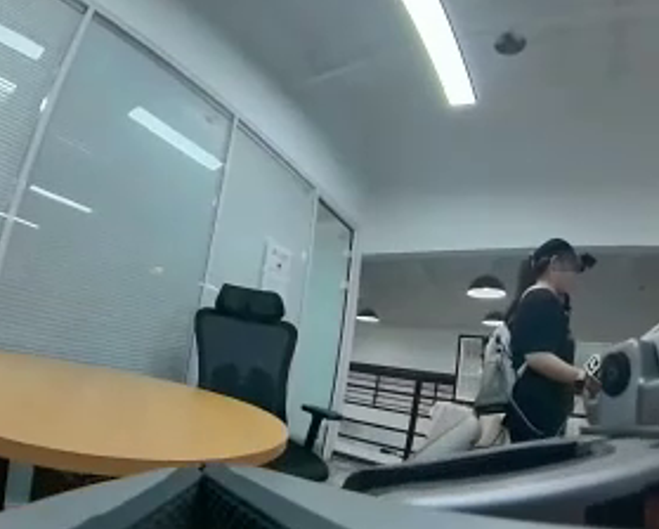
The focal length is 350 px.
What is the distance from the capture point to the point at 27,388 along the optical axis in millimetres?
476

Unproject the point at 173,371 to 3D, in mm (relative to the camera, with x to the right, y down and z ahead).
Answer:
(-765, 560, 1644)

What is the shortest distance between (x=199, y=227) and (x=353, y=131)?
2602 millimetres

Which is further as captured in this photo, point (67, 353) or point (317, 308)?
point (317, 308)

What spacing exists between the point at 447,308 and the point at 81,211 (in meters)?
5.673

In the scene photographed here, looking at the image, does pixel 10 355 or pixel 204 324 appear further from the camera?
pixel 204 324

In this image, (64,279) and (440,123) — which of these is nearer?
(64,279)

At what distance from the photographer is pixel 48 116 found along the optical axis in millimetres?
1083

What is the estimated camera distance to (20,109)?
97.6 centimetres

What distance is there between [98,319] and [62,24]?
1.400 metres

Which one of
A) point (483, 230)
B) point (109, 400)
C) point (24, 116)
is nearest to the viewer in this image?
point (109, 400)

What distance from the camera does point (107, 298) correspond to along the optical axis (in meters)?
1.322

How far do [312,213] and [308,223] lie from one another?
113mm

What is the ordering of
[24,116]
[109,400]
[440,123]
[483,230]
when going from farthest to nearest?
1. [440,123]
2. [483,230]
3. [24,116]
4. [109,400]

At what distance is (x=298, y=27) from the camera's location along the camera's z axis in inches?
109.21

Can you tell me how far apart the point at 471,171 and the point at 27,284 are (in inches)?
146.98

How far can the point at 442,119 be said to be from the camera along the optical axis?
3.684 metres

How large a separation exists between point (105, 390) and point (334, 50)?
10.727 feet

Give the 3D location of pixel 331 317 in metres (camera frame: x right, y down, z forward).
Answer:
(0.031, 0.478, 3.308)

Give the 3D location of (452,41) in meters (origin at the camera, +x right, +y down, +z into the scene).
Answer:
(0.816, -1.314, 2.087)

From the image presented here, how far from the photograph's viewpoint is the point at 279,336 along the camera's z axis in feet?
5.677

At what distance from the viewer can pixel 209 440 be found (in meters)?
0.501

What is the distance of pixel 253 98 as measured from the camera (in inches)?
93.15
